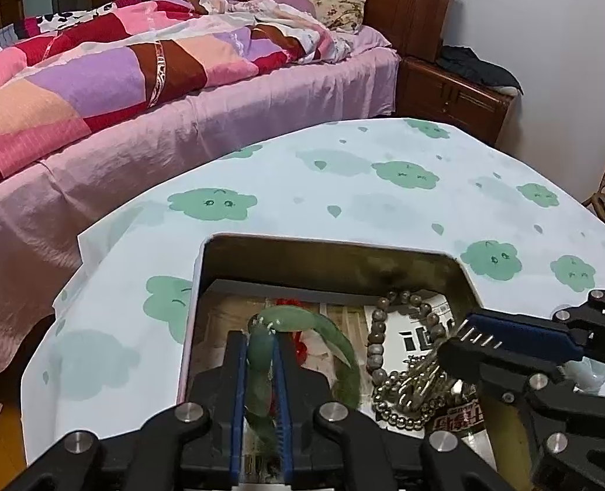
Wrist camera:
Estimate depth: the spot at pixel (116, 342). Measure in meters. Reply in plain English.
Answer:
Relative to the camera, the spot at pixel (116, 342) sits at a depth of 0.165 m.
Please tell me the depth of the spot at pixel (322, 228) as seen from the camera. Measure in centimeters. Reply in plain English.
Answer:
The spot at pixel (322, 228) is at a depth of 26.5 cm.
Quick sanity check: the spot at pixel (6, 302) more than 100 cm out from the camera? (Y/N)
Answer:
N
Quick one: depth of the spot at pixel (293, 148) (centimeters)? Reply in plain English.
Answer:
The spot at pixel (293, 148) lies at roughly 33.8 cm from the camera.
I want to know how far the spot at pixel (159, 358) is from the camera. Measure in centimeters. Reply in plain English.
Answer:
The spot at pixel (159, 358) has a depth from the camera of 16.3 cm.
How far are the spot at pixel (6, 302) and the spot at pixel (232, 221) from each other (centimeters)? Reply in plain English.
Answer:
Straight-line distance, the spot at pixel (6, 302) to the spot at pixel (232, 221): 58.9 cm.
